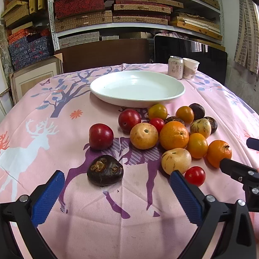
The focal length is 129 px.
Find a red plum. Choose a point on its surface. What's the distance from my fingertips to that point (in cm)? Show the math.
Where the fingertips would meet: at (116, 169), depth ≈ 13.1 cm
Red plum: at (100, 137), depth ≈ 18.6 cm
Ahead = object depth - fingertip depth = 18.6 - 13.1 = 5.5 cm
Right of the fingertips ≈ -2.3 cm
Down from the fingertips ≈ -3.4 cm
Straight-line distance = √(ahead² + right² + down²) = √(5.5² + (-2.3)² + (-3.4)²) = 6.9 cm
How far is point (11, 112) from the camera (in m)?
0.324
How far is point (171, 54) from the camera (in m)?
0.935
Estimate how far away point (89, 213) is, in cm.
13.1
